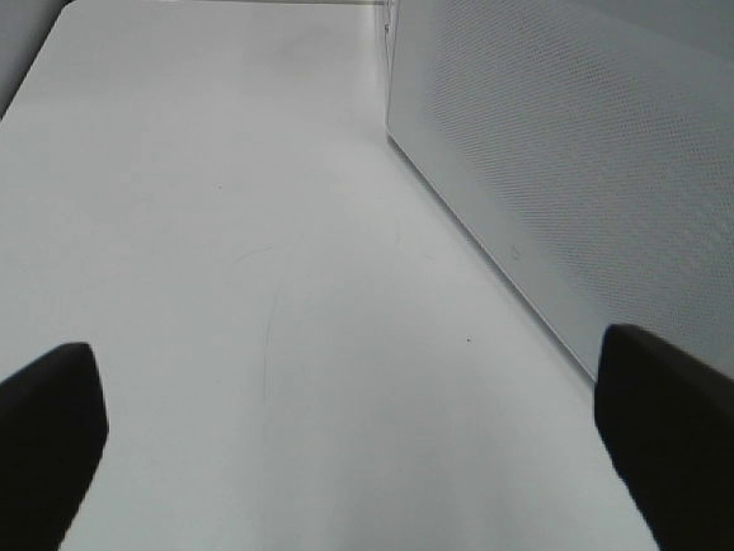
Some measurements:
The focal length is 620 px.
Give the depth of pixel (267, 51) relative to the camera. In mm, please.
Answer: Roughly 625 mm.
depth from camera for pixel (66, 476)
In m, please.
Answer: Roughly 0.108 m.
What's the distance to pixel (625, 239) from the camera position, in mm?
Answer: Roughly 329 mm.
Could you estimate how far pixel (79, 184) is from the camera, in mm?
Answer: Roughly 497 mm.
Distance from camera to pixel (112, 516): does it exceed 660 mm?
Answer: No.
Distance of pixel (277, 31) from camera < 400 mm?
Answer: No.
